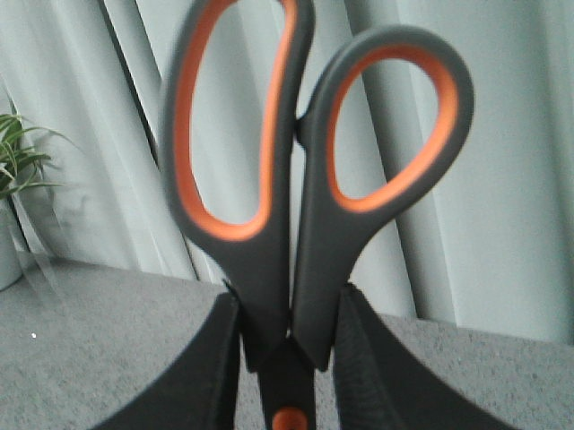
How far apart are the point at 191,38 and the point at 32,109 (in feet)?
2.469

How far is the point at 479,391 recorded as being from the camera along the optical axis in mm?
345

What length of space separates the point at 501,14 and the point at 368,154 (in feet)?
0.513

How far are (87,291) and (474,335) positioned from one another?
0.596 meters

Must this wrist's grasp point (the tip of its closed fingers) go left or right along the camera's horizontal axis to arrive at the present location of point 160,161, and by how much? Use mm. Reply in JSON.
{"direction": "left", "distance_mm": 35}

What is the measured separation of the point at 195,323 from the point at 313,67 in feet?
1.103

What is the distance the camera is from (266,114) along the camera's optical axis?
0.119 m

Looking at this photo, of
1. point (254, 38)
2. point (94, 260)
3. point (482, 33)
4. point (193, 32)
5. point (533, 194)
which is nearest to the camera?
point (193, 32)

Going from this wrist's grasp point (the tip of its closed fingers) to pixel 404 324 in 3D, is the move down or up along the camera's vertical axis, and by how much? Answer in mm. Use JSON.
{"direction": "down", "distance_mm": 88}

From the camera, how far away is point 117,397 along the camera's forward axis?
0.439 m

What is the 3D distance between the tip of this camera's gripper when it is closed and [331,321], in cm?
1.1

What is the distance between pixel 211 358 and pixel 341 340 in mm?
31

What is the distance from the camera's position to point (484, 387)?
347 millimetres

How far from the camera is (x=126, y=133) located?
0.621m

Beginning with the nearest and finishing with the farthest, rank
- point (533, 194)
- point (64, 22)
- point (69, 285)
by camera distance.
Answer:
point (533, 194)
point (64, 22)
point (69, 285)

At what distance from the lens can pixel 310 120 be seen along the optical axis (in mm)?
119

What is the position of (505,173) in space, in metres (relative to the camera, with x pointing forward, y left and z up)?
(0.365, -0.177, 0.027)

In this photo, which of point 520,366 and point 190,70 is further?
point 520,366

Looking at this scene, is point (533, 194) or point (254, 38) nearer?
point (533, 194)

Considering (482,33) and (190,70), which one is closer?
(190,70)

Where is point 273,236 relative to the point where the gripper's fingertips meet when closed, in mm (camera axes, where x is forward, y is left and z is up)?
(4, 5, 23)

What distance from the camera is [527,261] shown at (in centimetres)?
38.1

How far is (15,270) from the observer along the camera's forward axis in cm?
86.6

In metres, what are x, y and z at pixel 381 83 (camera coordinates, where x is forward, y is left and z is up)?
(0.418, -0.087, 0.116)

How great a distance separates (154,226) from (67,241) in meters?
0.304

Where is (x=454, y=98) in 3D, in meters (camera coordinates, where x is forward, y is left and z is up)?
(0.126, -0.047, 0.030)

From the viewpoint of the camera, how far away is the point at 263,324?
0.124 m
